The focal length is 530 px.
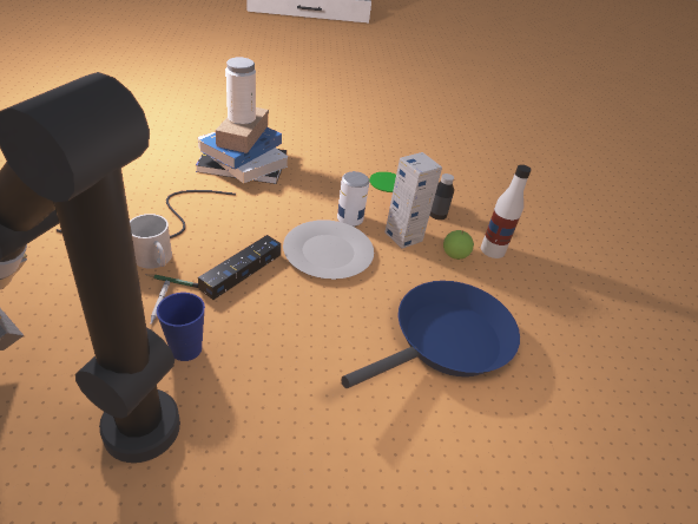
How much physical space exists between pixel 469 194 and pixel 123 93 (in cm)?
113.1

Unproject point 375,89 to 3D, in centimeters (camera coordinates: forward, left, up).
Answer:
(195.2, -9.6, 63.1)

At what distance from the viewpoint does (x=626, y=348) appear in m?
1.107

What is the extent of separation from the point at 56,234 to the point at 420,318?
2.684 feet

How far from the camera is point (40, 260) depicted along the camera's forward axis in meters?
1.103

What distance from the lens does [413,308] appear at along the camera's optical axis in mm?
1103

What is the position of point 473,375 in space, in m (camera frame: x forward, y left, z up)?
(1.000, -0.232, -0.213)

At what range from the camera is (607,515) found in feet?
2.728

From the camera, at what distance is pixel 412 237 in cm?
126.4

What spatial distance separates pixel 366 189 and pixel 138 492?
0.779 m

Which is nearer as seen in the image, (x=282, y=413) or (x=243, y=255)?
(x=282, y=413)

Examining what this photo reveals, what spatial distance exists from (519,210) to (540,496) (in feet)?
1.983

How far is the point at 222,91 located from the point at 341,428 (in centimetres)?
131.5

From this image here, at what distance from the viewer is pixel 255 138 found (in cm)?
138.8

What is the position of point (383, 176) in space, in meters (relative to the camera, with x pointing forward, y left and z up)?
(1.498, -0.097, 0.240)

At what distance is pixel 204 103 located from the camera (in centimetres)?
171.8

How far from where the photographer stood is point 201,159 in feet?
4.672

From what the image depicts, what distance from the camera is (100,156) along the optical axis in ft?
1.560

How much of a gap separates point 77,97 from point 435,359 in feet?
2.501
